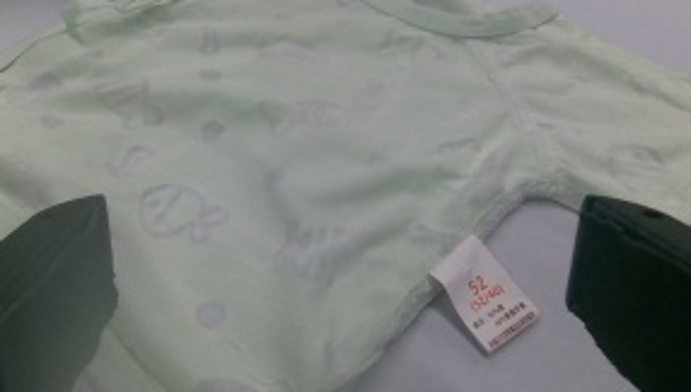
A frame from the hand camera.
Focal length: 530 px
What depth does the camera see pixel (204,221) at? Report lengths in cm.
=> It's about 16.3 cm away.
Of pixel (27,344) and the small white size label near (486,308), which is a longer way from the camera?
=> The small white size label near (486,308) lies farther out.
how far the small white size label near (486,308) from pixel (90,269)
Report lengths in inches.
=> Somewhere around 4.1 in.
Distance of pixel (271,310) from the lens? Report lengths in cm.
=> Roughly 14.5 cm.
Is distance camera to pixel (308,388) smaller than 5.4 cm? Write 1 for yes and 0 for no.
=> 0
